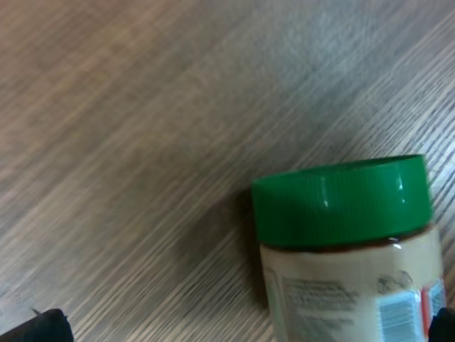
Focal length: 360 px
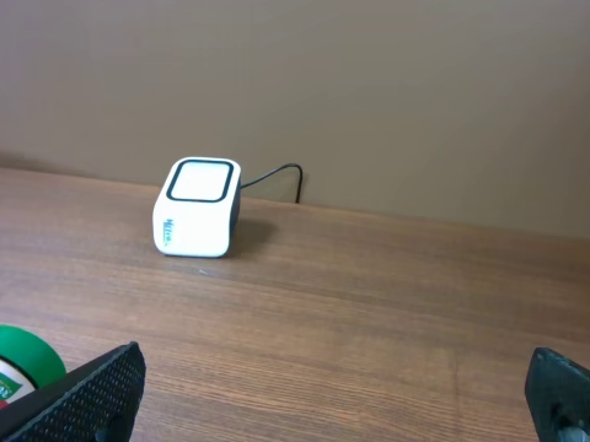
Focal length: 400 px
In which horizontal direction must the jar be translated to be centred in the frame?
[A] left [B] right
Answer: B
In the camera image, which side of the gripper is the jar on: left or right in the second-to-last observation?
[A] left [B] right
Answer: B
